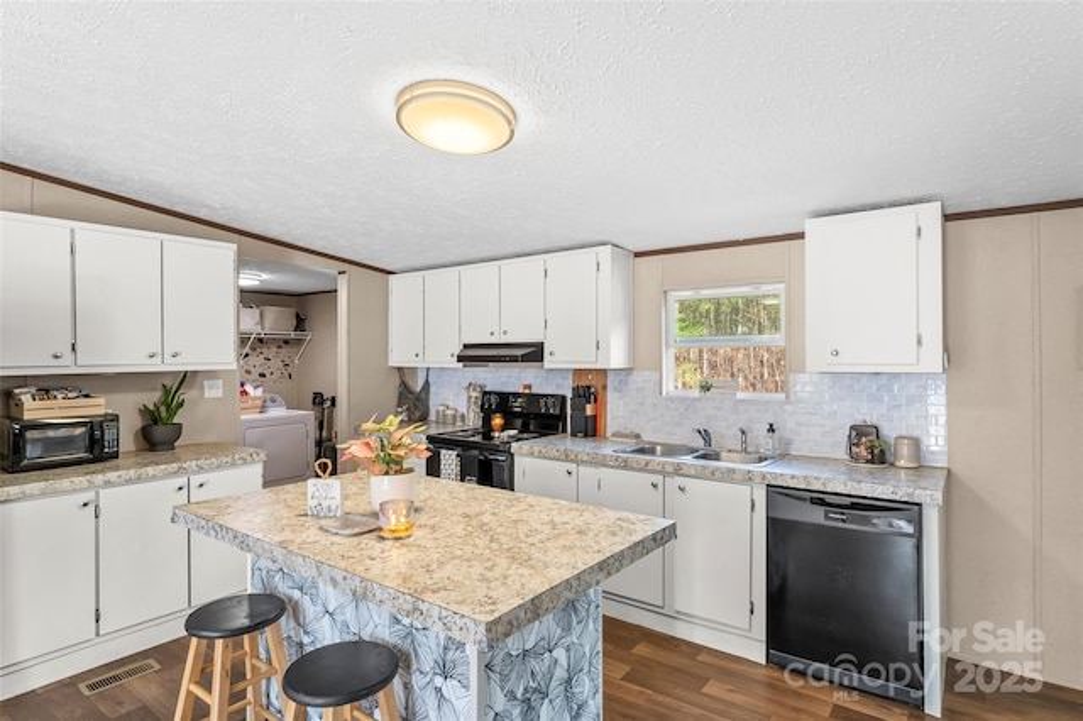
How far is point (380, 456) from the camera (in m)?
1.92
